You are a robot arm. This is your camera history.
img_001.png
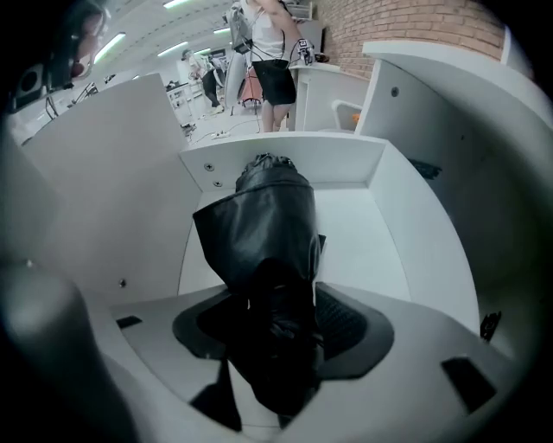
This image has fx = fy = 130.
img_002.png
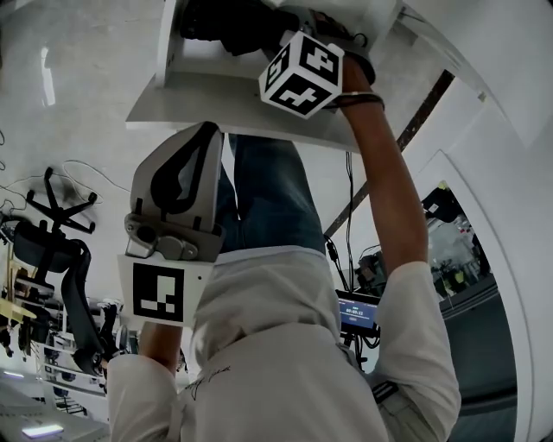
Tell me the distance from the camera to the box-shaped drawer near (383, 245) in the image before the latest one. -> 148 mm
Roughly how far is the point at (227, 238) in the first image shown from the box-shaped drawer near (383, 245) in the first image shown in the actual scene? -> 188 mm
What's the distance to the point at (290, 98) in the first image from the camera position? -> 750 mm
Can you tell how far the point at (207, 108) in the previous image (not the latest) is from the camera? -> 2532 mm
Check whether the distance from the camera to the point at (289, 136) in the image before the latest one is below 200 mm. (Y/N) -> Y
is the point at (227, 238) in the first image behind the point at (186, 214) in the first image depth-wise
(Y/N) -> N
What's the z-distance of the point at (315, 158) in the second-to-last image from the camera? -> 166 mm
